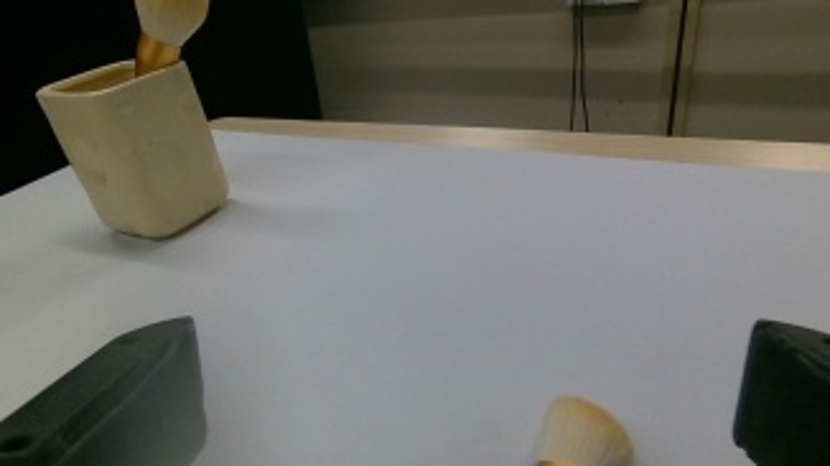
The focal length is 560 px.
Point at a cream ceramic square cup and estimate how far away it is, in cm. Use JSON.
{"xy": [126, 118], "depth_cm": 35.4}
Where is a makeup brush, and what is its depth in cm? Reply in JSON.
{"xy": [586, 454], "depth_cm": 18.2}
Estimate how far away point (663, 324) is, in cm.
25.4
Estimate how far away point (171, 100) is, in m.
0.37
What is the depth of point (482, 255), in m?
0.32
